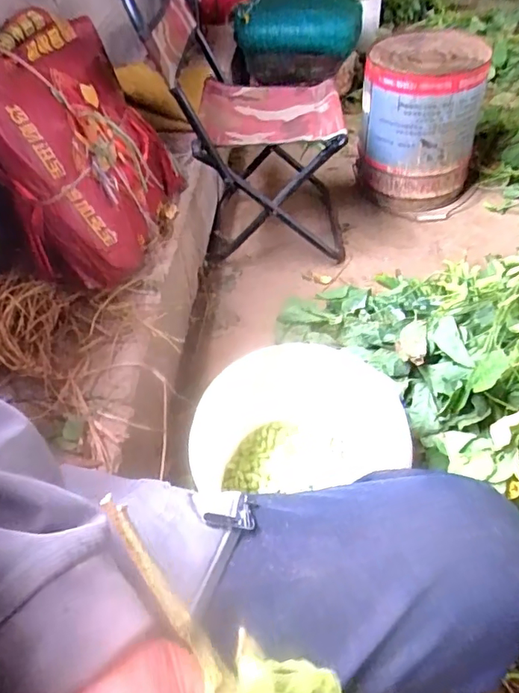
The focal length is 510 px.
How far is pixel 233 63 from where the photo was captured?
1.822 m

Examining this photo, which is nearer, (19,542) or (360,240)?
(19,542)

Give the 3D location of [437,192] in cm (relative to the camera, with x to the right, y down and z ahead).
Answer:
(47.4, -41.0, 135.5)

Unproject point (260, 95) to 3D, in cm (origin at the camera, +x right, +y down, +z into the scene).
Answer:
(0.2, -58.5, 119.3)

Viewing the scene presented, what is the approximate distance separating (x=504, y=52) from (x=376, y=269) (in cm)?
138.6

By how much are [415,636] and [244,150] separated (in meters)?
1.513

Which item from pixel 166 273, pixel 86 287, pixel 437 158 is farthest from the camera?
pixel 437 158

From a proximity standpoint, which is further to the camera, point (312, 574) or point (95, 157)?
point (95, 157)

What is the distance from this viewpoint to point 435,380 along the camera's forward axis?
0.701m

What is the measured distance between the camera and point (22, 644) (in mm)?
211

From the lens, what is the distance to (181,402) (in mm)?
953

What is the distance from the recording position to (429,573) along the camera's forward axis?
29.3 centimetres

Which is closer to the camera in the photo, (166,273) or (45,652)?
(45,652)

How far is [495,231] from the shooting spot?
1313mm

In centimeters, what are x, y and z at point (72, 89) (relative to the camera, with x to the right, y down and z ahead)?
(-31.0, -42.7, 85.3)

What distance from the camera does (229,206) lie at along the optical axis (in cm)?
139.2

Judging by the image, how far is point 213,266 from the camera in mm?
1241

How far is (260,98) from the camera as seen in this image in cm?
119.0

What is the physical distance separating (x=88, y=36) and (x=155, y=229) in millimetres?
351

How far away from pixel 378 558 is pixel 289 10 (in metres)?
1.703

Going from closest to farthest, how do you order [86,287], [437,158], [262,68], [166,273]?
[86,287], [166,273], [437,158], [262,68]

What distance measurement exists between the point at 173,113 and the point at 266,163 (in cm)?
36.5

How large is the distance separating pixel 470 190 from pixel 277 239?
61.5cm
